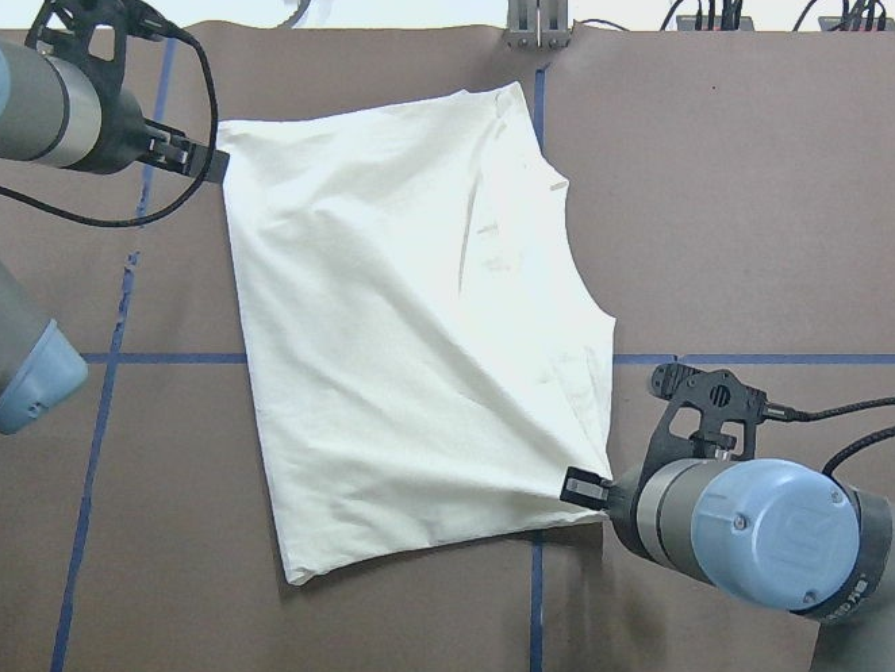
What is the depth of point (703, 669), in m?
0.796
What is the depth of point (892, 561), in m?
0.516
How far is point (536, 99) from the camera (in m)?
1.004
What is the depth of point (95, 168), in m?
0.710
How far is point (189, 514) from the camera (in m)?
0.839
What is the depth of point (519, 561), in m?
0.826
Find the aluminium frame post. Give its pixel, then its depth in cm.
(536, 16), 99.0 cm
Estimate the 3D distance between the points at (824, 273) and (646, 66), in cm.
30.8
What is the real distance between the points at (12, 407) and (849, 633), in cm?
55.1
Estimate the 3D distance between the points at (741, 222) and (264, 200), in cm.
47.7
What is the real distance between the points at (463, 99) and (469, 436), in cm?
38.4
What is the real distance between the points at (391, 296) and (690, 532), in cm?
48.1
